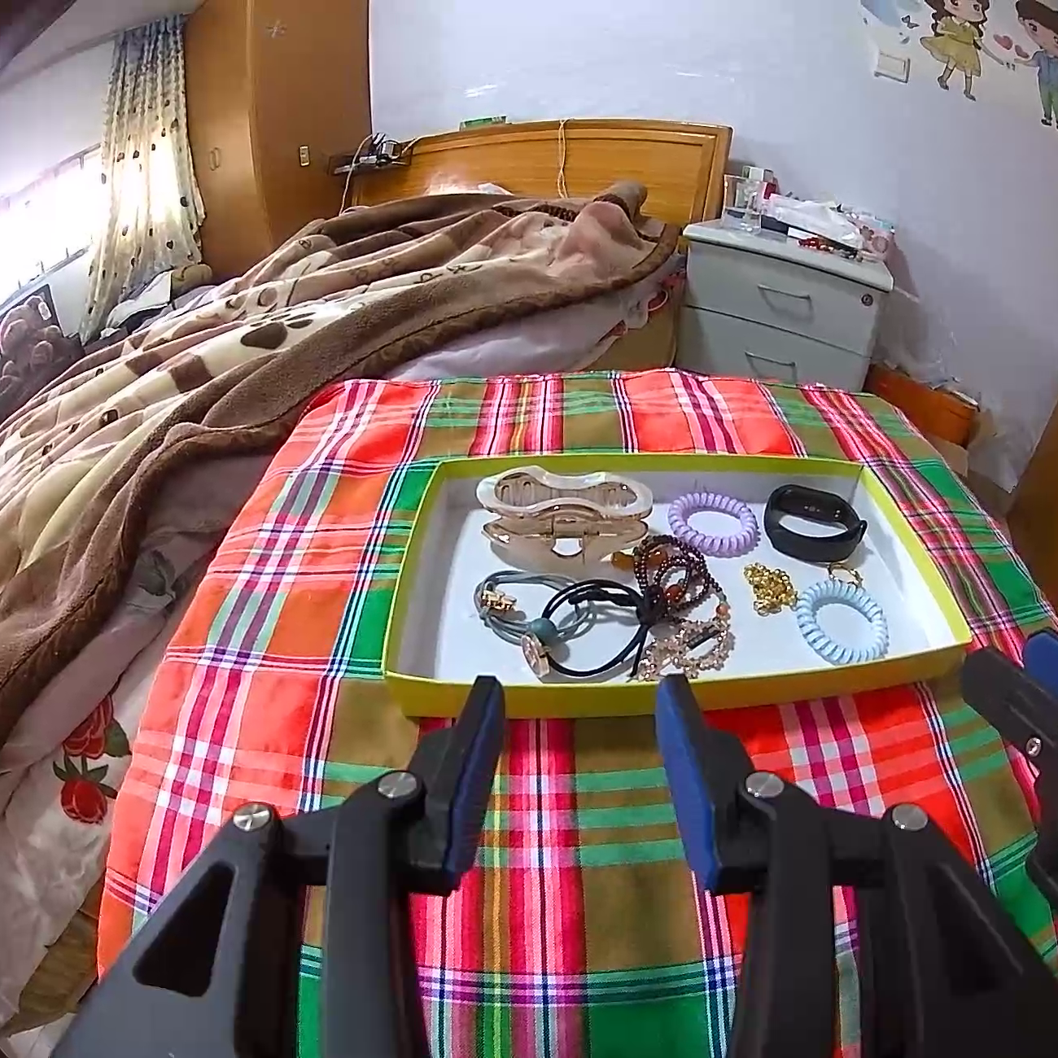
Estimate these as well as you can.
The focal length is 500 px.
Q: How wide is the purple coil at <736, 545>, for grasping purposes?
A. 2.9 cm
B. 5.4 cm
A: B.
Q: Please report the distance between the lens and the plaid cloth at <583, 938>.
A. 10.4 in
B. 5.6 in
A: B.
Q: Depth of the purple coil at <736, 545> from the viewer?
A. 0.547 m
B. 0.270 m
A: B.
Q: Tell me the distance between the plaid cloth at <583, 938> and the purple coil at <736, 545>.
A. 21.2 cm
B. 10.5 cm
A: A.
